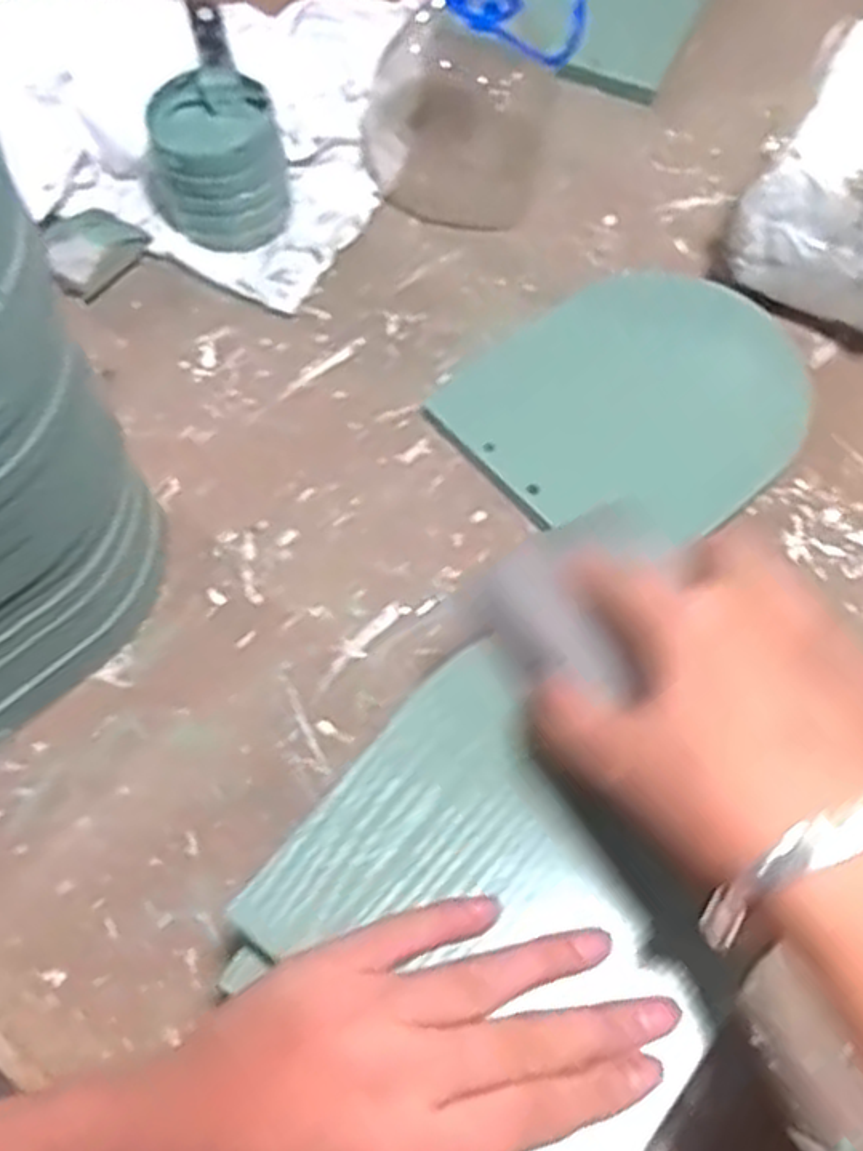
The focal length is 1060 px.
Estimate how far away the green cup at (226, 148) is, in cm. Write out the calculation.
Opposite edges: (217, 69), (217, 251)
Physical span ≈ 9.6 cm
Span in pixels = 251 − 69 = 182 px
Distance = focal length × physical span / span in pixels = 1060 × 9.6 / 182 = 55.9 cm
